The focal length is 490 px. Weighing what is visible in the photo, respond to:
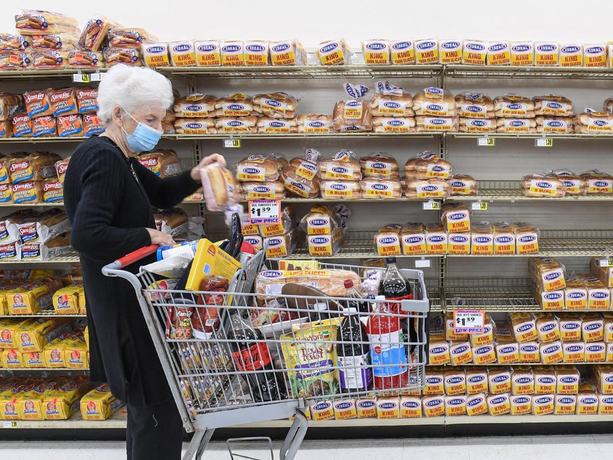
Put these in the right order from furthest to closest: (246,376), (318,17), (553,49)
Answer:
1. (318,17)
2. (553,49)
3. (246,376)

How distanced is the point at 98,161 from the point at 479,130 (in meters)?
2.09

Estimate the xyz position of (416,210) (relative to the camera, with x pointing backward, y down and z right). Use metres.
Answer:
(-3.35, -0.13, 0.76)

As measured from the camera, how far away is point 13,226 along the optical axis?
3038 millimetres

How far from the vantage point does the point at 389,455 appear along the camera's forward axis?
2.89 m

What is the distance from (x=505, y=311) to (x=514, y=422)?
666mm

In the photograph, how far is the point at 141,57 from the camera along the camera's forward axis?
289 centimetres

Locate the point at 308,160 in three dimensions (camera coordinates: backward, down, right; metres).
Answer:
(-3.00, -0.42, 0.01)

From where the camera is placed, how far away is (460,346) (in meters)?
2.98

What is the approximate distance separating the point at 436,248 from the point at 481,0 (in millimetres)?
1675

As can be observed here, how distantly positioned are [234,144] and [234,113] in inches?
7.5

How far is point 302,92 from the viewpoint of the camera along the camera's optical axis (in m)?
3.28

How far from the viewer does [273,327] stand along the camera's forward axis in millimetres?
1578

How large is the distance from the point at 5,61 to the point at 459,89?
2751 mm

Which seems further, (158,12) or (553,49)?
(158,12)

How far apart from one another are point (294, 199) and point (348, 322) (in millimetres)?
1380

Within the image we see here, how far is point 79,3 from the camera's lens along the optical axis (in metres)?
3.46

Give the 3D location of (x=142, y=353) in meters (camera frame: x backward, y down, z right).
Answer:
(-1.82, 0.45, -0.60)

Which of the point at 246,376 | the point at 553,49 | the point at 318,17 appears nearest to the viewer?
the point at 246,376

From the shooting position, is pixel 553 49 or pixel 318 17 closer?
pixel 553 49

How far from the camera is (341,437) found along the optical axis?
10.2ft

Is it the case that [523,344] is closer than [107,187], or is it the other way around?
[107,187]

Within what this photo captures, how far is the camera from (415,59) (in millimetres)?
2748
